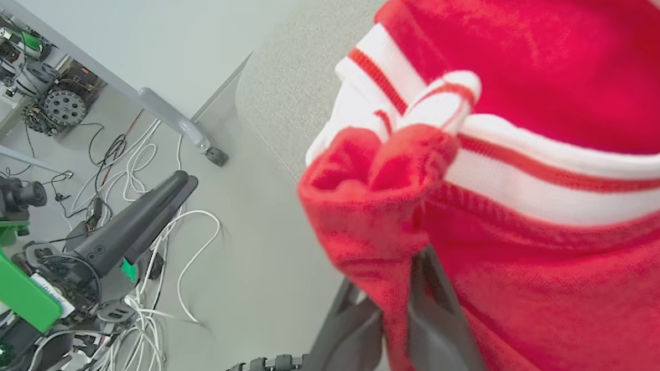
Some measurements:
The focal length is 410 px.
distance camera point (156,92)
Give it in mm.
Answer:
Point (156,92) sits about 1192 mm away.
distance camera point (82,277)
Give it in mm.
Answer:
Point (82,277) sits about 262 mm away.
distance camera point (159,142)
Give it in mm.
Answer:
Point (159,142) sits about 1554 mm away.
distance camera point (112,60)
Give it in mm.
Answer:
Point (112,60) sits about 1126 mm away.
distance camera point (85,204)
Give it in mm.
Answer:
Point (85,204) sits about 1673 mm away.
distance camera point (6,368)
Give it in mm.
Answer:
Point (6,368) sits about 260 mm away.
